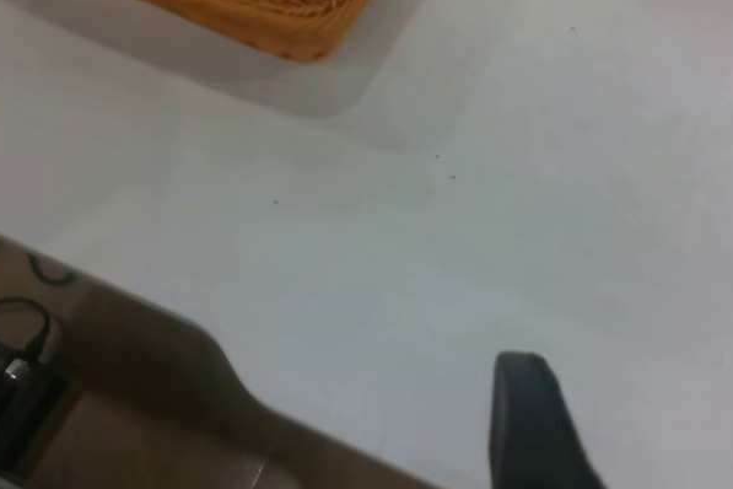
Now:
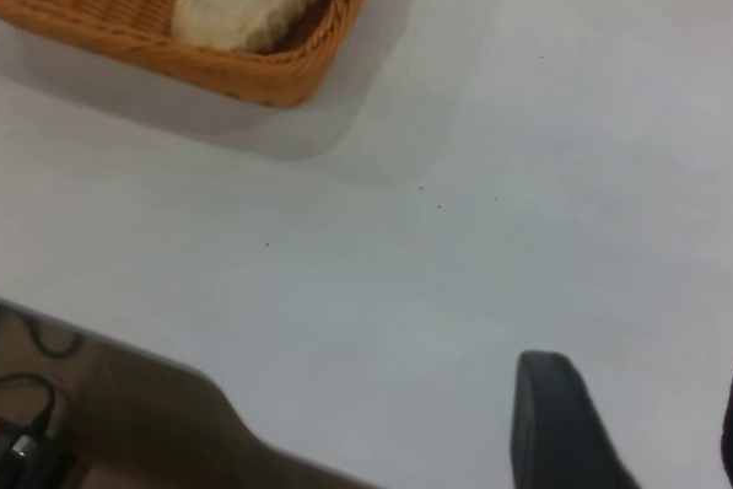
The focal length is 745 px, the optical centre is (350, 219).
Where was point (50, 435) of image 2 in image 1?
[43, 360]
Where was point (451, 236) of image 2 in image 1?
[462, 208]
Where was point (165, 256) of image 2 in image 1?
[170, 205]
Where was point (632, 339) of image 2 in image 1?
[636, 328]
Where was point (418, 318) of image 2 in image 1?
[422, 289]
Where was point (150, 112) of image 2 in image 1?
[164, 54]
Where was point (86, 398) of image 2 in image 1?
[80, 327]
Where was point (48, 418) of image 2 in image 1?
[42, 343]
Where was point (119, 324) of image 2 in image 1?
[121, 271]
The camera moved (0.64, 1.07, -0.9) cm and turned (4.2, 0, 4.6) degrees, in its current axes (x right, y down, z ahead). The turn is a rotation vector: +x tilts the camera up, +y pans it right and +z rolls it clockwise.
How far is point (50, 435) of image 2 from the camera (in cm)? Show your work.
Same point in image 1: (43, 360)
Lens distortion: small
With the camera's turn undone = (43, 360) rotated by (-4.2, 0, -4.6) degrees = (52, 442)
Disparity in y = 442 - 435 = 7 px, too small to triangulate
Depth by eye ≈ 120.8 cm
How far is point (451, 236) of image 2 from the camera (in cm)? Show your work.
Same point in image 1: (462, 208)
Lens distortion: small
With the camera's turn undone = (462, 208) rotated by (-4.2, 0, -4.6) degrees = (463, 254)
Disparity in y = 254 - 236 = 18 px
Pixels from centre = 254 - 219 = 35 px
Depth = (focal length × move down - pixels from centre × move ahead) / disparity = (745 × 1.07 - 35 × (-0.9)) / 18 = (797.15 - (-31.5)) / 18 = 828.65 / 18 = 46.0 cm
